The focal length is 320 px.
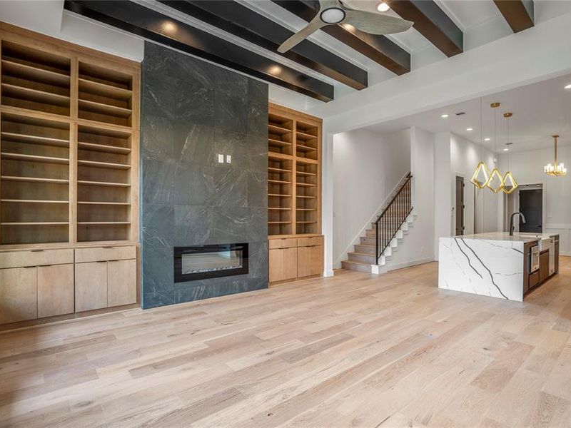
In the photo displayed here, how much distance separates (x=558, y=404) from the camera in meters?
1.98

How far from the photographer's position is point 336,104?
5824 millimetres

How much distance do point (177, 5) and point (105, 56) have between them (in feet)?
4.38

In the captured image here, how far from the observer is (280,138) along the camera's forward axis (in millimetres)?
6269

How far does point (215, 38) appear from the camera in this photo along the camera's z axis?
4150 millimetres

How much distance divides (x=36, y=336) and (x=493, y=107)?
804 cm

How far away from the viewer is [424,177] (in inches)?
318

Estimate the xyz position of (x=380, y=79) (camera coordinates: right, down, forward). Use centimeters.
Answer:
(148, -210, 499)

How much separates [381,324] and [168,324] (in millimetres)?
2315

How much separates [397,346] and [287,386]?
1.18 metres

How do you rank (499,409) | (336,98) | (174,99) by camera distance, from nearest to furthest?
1. (499,409)
2. (174,99)
3. (336,98)

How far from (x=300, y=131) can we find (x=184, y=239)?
338 centimetres

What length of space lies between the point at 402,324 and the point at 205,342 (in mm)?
2056

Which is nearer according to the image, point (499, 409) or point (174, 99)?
point (499, 409)

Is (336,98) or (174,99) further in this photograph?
(336,98)

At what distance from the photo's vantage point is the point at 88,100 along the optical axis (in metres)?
4.35

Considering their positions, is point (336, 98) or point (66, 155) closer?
point (66, 155)

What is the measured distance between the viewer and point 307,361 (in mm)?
2620

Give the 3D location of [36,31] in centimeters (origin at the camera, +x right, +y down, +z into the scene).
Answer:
(-268, -196, 357)

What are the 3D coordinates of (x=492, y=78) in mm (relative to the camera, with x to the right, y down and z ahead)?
(2642, -1722, 4013)

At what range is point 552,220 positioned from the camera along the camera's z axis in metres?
9.48

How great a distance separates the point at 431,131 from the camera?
27.3ft

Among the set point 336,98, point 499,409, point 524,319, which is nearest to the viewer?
point 499,409
